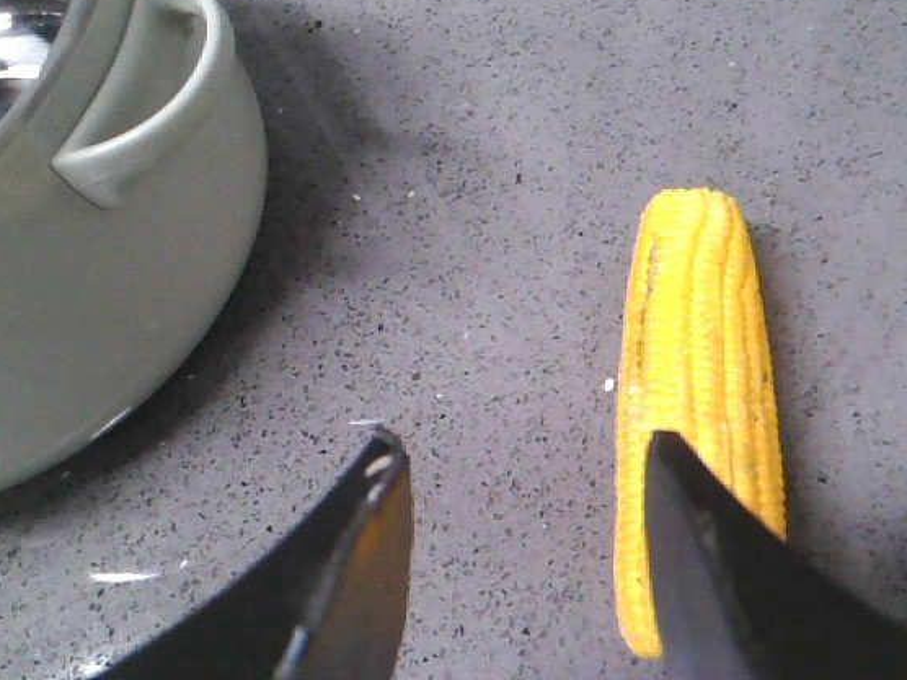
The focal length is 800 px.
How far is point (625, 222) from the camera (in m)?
0.329
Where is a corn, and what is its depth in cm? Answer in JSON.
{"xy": [697, 379], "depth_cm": 24.3}
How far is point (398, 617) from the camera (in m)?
0.106
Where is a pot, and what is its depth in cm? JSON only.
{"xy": [131, 149], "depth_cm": 22.3}
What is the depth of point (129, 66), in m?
0.232
